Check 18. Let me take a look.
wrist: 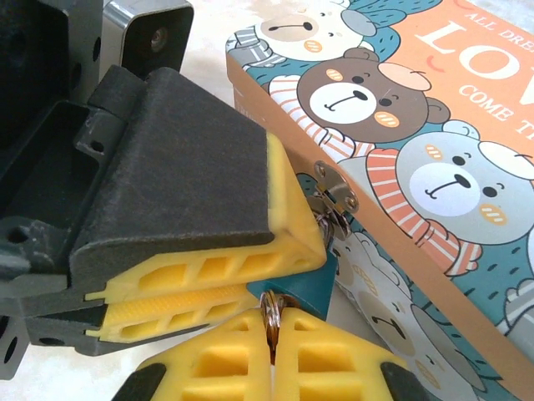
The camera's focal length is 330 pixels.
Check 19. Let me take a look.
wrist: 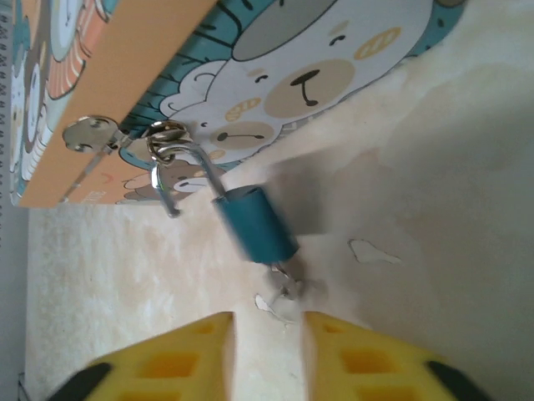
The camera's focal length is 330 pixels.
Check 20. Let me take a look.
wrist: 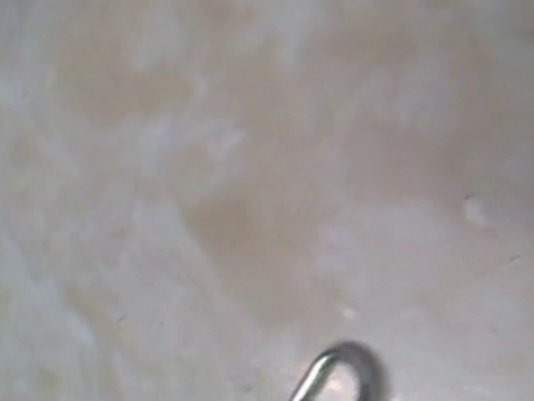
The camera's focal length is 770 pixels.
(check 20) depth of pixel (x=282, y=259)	8.4 in.
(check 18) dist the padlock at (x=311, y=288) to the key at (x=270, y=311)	0.5 in.
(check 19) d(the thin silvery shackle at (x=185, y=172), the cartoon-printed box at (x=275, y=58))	2.8 in.
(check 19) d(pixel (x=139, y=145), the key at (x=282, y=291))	2.8 in.
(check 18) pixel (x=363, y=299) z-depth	5.6 in.
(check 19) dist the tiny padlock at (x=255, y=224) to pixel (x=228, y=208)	0.4 in.
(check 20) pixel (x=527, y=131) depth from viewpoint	6.7 in.
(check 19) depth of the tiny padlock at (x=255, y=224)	3.9 in.
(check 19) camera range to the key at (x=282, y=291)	4.7 in.
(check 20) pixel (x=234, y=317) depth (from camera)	8.8 in.
